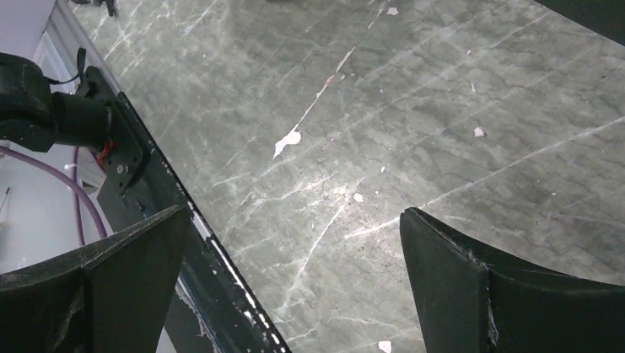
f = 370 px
Depth estimate for pixel (108, 132), please.
Answer: 0.448 metres
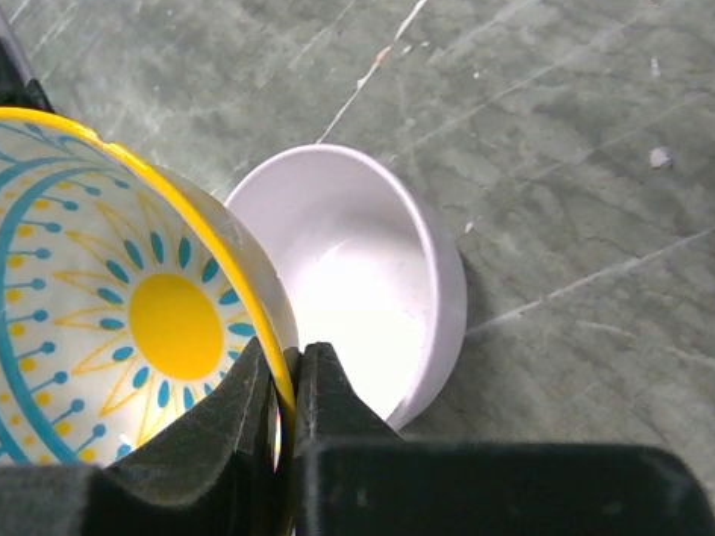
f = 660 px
Depth estimate for pixel (618, 394), please.
Answer: 0.216 metres
